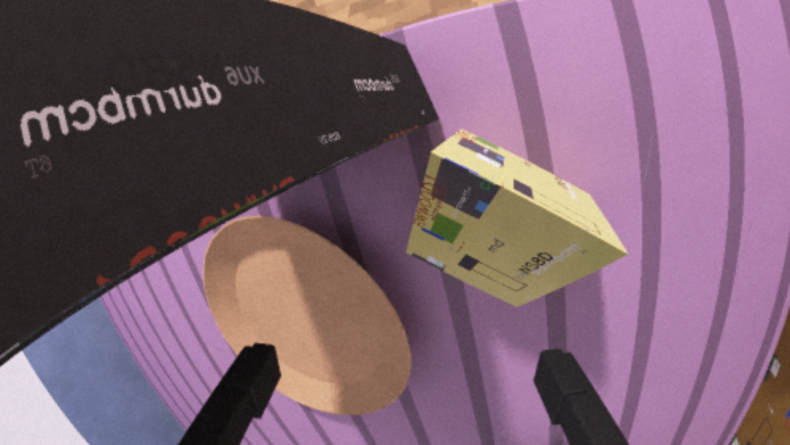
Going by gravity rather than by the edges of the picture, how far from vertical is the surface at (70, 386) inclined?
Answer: about 0 deg
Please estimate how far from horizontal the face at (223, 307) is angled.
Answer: about 34 deg
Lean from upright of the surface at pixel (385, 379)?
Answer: about 57 deg
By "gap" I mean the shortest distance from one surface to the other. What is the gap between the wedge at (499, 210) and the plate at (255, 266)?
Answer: about 2.4 cm
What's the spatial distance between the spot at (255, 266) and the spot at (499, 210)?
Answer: about 18.8 cm
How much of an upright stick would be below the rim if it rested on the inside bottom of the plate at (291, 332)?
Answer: about 1.5 cm
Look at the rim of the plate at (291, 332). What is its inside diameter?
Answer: about 17.0 cm
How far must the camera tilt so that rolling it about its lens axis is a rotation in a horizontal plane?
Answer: about 29 deg
